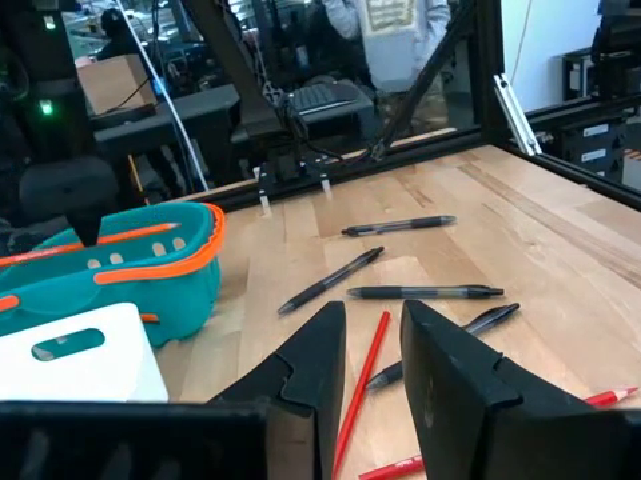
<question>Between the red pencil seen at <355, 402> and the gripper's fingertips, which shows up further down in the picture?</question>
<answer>The red pencil seen at <355, 402>.</answer>
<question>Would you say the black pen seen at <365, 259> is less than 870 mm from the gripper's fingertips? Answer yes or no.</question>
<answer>Yes.</answer>
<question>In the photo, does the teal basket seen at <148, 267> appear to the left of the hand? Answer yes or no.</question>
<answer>Yes.</answer>
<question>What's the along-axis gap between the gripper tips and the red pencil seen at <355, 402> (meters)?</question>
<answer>0.155 m.</answer>
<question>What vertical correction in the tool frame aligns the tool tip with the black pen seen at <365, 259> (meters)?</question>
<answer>Down 0.126 m.</answer>
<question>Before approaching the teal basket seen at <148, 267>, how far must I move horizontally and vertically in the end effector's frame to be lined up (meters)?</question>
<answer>Left 0.172 m, down 0.090 m.</answer>
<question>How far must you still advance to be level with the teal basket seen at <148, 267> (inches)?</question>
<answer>9.6 in.</answer>
